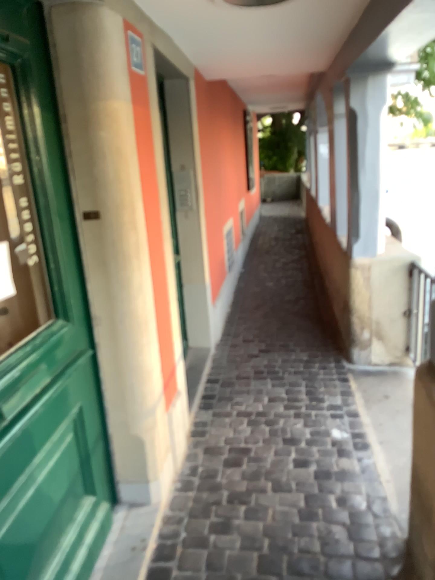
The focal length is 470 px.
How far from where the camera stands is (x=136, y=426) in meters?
1.93

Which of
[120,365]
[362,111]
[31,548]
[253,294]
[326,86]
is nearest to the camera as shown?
[31,548]

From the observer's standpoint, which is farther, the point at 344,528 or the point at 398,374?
the point at 398,374

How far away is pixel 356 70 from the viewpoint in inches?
111

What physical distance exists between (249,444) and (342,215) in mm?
1641

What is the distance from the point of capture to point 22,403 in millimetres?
1308

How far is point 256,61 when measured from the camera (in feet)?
10.3

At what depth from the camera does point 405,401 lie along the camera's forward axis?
281 cm

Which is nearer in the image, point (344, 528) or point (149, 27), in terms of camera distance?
point (344, 528)

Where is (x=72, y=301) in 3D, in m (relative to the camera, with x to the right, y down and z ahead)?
(-0.51, 0.05, 1.66)

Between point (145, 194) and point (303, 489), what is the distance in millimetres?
1467

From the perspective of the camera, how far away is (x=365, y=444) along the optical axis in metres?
2.43

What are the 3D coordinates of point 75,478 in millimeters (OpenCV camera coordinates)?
(-497, 657, 1637)

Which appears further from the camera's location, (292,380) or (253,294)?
(253,294)

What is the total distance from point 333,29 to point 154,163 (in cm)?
118

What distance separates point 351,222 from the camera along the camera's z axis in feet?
10.1

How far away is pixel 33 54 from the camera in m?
1.47

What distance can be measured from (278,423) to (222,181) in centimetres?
283

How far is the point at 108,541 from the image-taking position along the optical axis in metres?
1.82

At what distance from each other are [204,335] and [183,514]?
1.80 meters

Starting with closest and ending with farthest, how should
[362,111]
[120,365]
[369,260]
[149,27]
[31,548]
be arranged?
[31,548], [120,365], [149,27], [362,111], [369,260]

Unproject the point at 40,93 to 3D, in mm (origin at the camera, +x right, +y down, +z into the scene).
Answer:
(-563, -620, 1499)

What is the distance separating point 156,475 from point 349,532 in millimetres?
817
